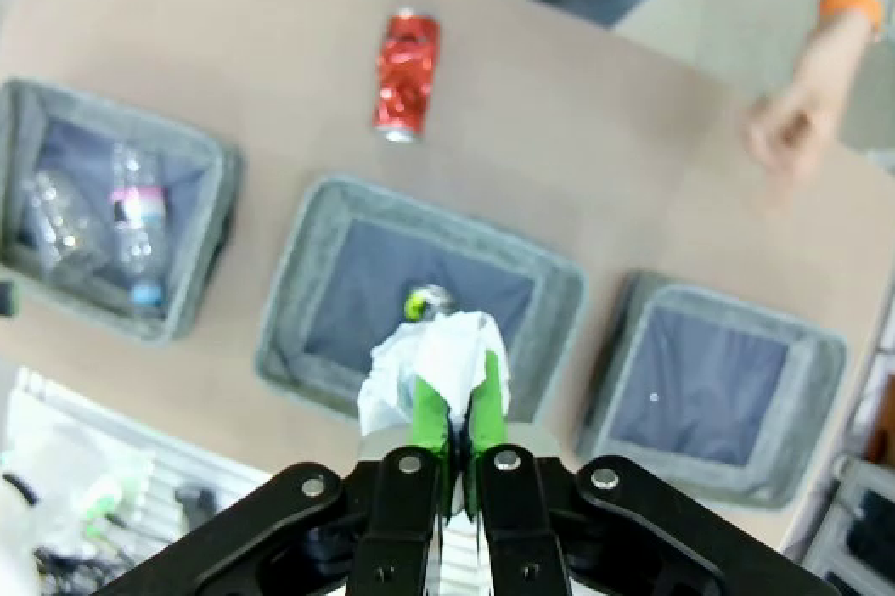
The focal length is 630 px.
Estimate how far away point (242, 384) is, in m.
0.662
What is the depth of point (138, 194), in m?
0.602
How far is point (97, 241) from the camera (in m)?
0.637
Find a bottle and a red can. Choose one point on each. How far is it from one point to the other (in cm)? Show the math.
Bottle: at (135, 168), depth: about 60.6 cm
Red can: at (410, 44), depth: about 61.1 cm
Difference across the image: about 31.1 cm
Depth difference = 61.1 - 60.6 = 0.5 cm
Distance = sqrt(difference across the image^2 + depth difference^2) = sqrt(31.1^2 + 0.5^2) = 31.1 cm
